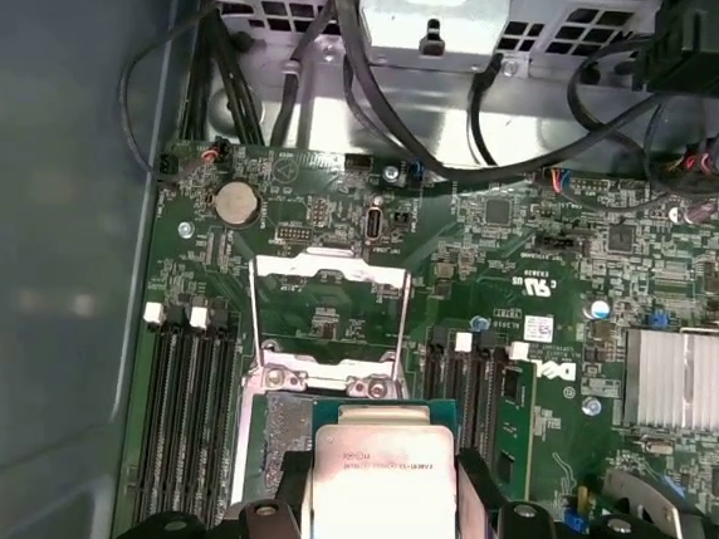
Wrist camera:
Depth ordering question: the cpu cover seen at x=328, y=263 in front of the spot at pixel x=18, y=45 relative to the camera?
No
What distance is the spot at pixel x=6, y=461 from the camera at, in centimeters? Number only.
15.6
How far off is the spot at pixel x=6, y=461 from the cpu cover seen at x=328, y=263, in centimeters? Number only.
14.0
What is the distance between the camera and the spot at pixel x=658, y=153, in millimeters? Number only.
243
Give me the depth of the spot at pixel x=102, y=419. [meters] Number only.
0.212
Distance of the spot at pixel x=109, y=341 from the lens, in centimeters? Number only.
21.2
